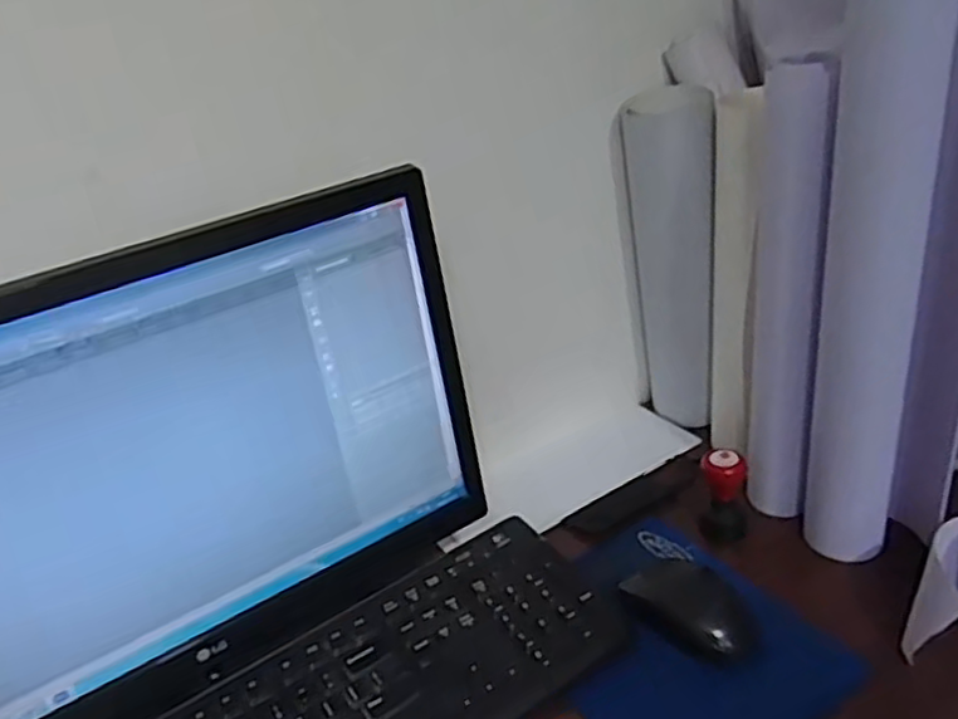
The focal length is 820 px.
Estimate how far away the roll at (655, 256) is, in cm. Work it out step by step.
Edge pixels: (666, 85), (666, 420)
Physical size ~ 32.5 cm
Apparent size = 420 - 85 = 335 px
Depth = focal length * physical size / apparent size = 820 * 32.5 / 335 = 79.6 cm
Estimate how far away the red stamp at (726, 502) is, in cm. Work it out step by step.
Edge pixels: (724, 448), (723, 543)
Physical size ~ 7.9 cm
Apparent size = sqrt((724 - 723)**2 + (543 - 448)**2) = 95 px
Depth = focal length * physical size / apparent size = 820 * 7.9 / 95 = 68.2 cm
